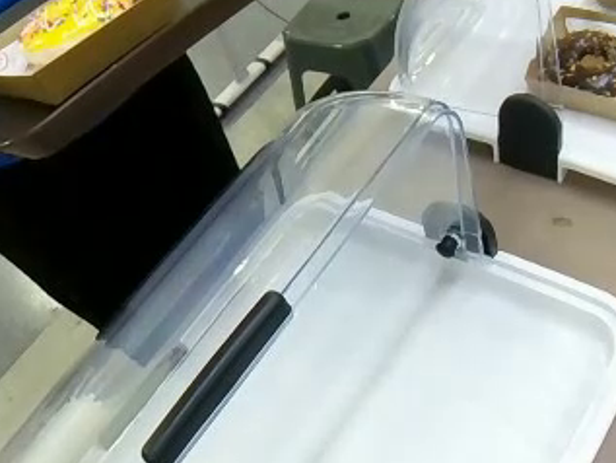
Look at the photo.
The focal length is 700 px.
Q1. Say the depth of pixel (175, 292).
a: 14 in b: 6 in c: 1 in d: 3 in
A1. a

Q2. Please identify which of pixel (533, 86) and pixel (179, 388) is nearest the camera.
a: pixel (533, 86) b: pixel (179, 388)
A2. b

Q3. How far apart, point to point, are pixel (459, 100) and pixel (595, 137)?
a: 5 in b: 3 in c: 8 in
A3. a

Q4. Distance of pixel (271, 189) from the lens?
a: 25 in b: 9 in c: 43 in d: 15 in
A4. d

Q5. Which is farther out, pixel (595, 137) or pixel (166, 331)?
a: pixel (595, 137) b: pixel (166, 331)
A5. a

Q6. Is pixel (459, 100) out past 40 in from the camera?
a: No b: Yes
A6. a

